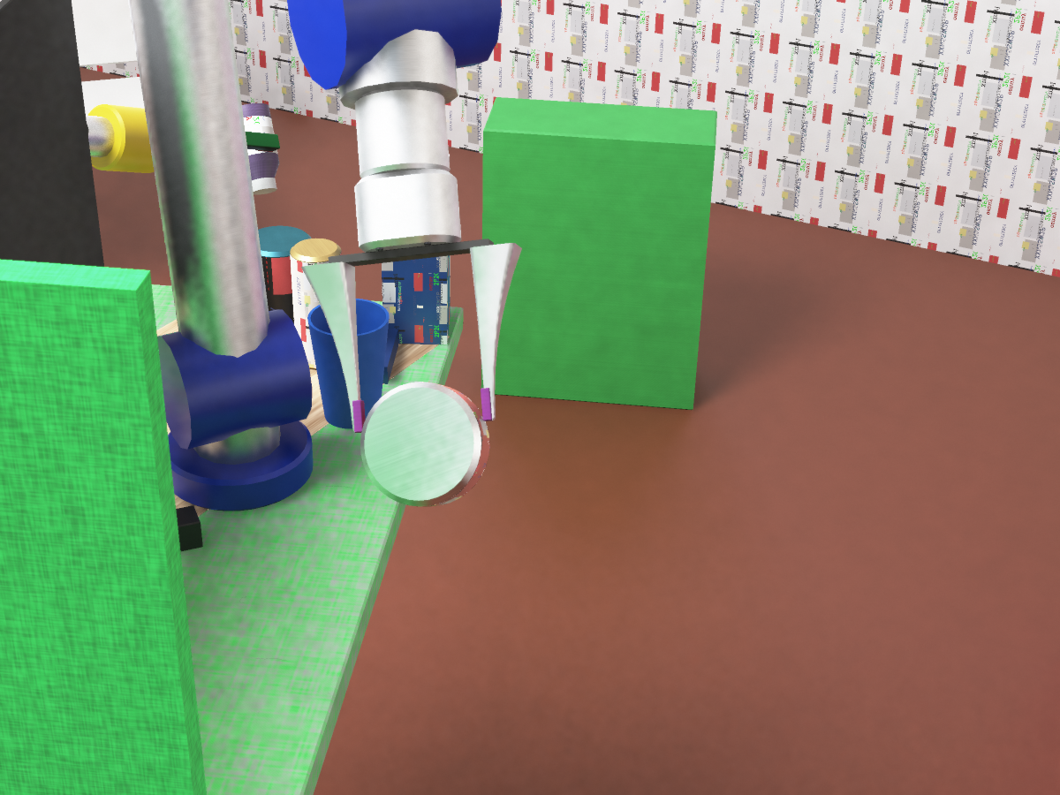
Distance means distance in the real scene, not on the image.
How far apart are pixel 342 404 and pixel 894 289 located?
2.621 metres

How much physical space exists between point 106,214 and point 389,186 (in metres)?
3.337

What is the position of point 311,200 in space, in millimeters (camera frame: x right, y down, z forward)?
(-586, -529, 4381)

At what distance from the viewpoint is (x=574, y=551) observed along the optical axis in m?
3.042

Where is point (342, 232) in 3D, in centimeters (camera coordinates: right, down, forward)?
(-48.4, -42.4, 421.0)

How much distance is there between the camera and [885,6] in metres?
3.966

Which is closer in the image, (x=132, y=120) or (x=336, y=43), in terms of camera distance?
(x=336, y=43)

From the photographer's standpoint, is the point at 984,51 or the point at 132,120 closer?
the point at 132,120

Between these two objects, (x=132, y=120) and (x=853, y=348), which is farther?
(x=853, y=348)

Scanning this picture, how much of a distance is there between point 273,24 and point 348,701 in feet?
8.882

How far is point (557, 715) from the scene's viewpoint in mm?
2654

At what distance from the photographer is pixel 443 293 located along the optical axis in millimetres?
1767

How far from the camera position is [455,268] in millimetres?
4045

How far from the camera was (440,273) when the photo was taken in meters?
1.755

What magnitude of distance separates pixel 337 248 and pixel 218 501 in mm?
326

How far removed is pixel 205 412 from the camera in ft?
4.796

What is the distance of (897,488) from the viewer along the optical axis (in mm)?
3249
